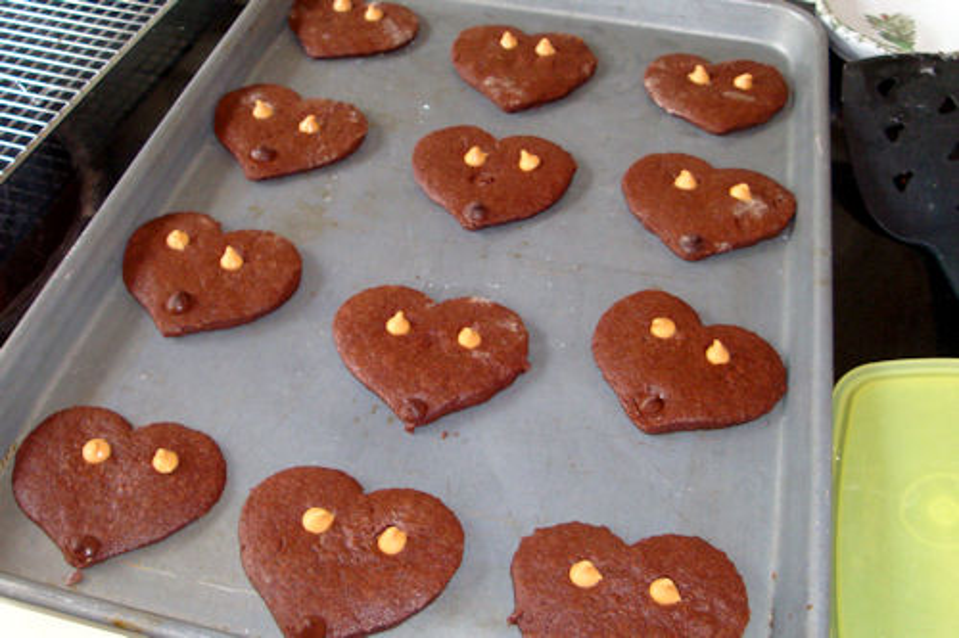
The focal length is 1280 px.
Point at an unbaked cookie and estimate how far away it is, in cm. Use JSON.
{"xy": [344, 552], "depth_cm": 44.7}
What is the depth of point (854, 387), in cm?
49.5
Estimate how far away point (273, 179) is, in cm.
56.0
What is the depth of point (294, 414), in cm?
48.3
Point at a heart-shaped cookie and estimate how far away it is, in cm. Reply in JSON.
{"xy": [114, 481], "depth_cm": 45.7}
